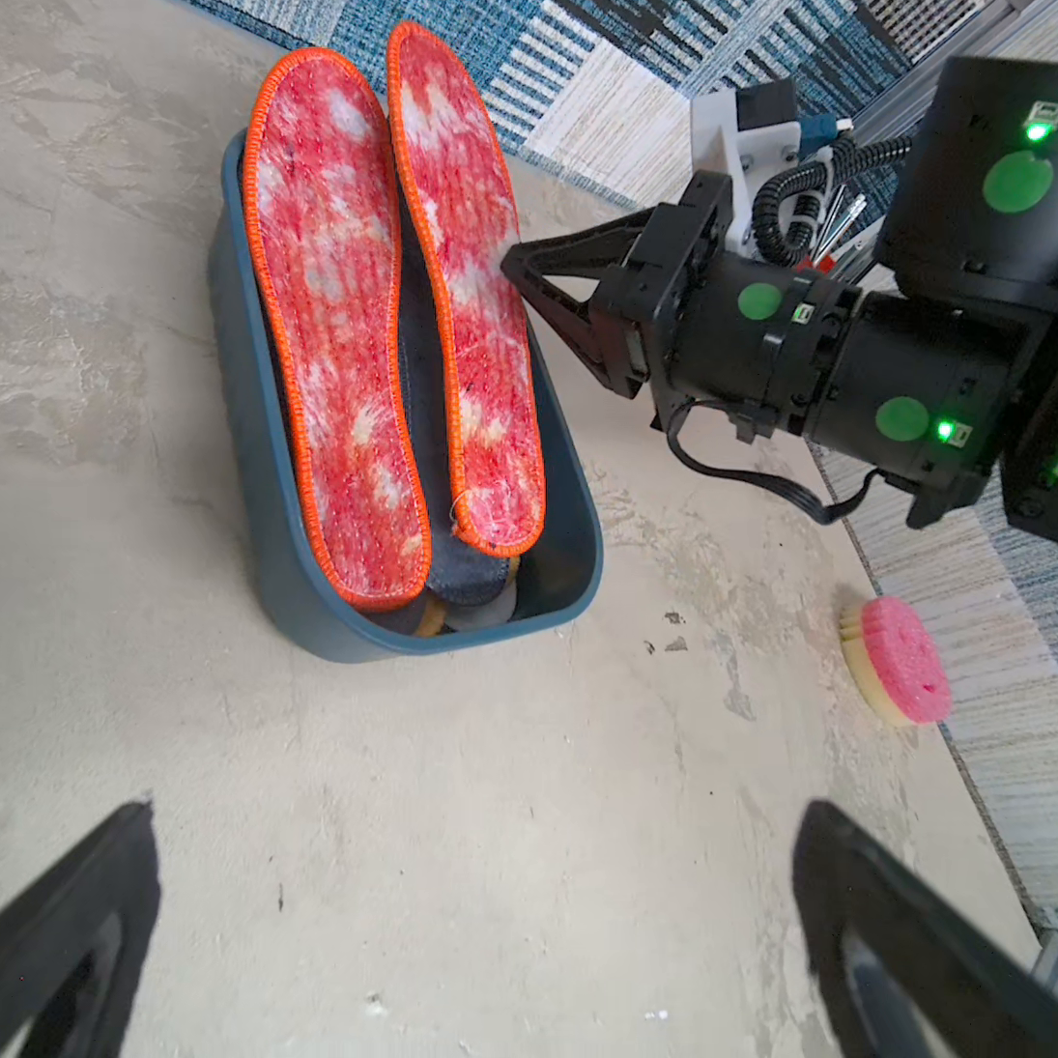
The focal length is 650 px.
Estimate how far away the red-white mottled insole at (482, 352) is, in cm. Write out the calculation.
Real span ≈ 24.2 cm
Edge pixels: (431, 32), (515, 554)
Span in pixels = sqrt((515 - 431)^2 + (554 - 32)^2) = 529 px
Distance = focal length * real span / span in pixels = 650 * 24.2 / 529 = 29.7 cm
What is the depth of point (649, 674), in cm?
39.4
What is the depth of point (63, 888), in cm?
7.8
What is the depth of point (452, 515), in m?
0.306
